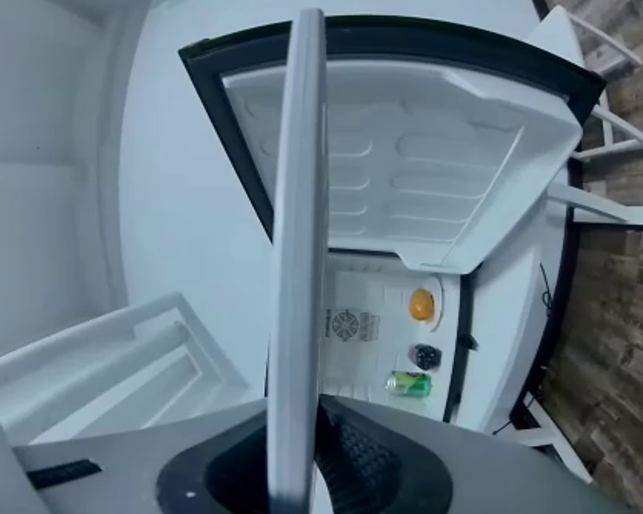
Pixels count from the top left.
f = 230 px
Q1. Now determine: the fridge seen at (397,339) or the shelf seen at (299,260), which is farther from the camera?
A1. The fridge is the farther one.

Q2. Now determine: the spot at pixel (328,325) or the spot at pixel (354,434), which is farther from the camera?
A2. The spot at pixel (328,325) is the farther one.

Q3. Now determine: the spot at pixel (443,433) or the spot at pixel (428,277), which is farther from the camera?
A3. The spot at pixel (428,277) is the farther one.

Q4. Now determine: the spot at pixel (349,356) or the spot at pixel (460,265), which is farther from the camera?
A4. The spot at pixel (349,356) is the farther one.

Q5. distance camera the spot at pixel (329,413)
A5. The spot at pixel (329,413) sits about 3.0 inches away.

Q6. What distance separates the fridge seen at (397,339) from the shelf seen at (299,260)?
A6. About 27.0 inches, straight-line.

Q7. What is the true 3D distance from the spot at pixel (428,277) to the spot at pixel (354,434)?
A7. It's about 25.5 inches.

